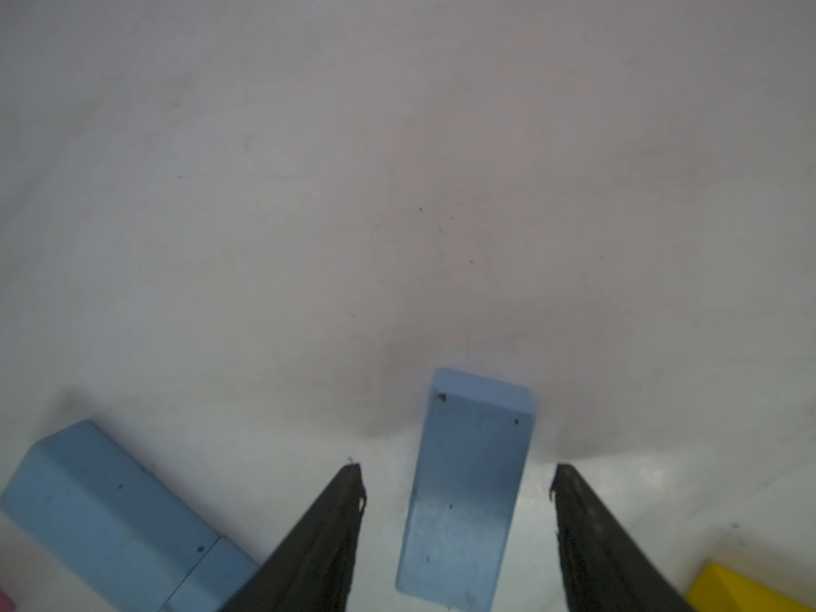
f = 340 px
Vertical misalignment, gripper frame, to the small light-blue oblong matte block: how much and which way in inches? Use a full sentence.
The vertical component of the small light-blue oblong matte block's offset from the gripper axis, in the wrist image, is 0.2 inches up.
